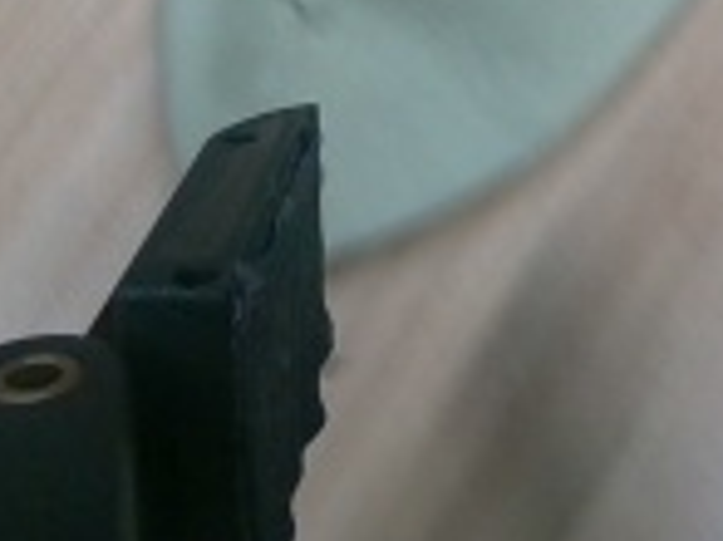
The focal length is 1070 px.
[request] Taking depth into account, what's the distance between the point at (27, 317) and the point at (184, 346)?
[reply] 7.7 cm.
[request] which is nearer, the point at (184, 346) or the point at (27, 317)
[reply] The point at (184, 346).
[request] Does the point at (110, 425) lie beyond 3 cm of the camera?
[reply] Yes.
[request] How far apart are the point at (164, 179) and the point at (268, 533) in real space, point to point?
[reply] 7.7 cm.
[request] Is it the point at (268, 533) or the point at (164, 179) that's farther from the camera?
[reply] The point at (164, 179).
[request] Say which is more distant from the camera: the point at (41, 425) or the point at (695, 381).
[reply] The point at (695, 381).
